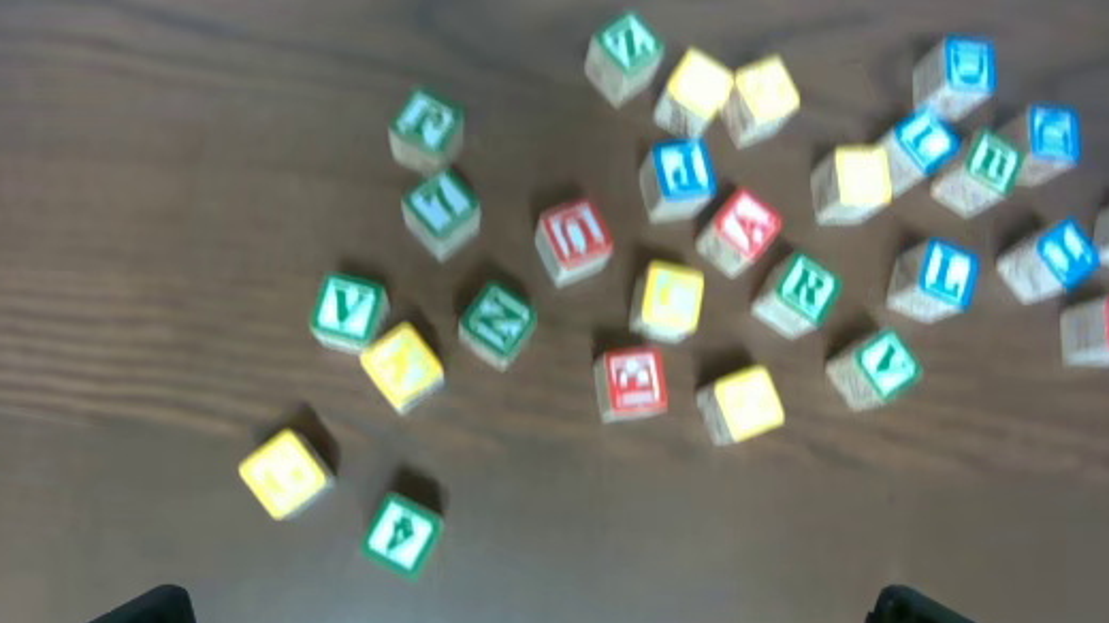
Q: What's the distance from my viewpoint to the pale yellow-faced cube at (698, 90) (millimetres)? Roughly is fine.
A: About 378 mm.
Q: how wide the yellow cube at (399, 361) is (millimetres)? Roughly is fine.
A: About 31 mm.
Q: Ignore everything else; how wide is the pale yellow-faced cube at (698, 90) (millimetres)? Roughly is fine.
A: About 31 mm.
